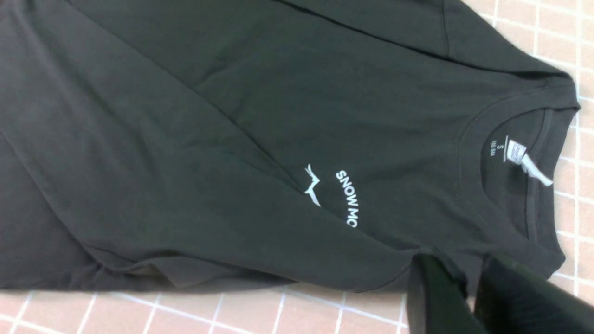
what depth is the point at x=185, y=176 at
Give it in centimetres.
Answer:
approx. 36.0 centimetres
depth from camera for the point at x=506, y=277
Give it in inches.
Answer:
approx. 4.2 inches
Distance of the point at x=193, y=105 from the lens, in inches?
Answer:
approx. 14.9 inches
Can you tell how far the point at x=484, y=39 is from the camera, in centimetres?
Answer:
approx. 42.3 centimetres
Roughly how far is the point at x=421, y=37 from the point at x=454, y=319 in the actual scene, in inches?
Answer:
approx. 15.1 inches
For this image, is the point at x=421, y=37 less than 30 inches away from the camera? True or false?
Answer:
true
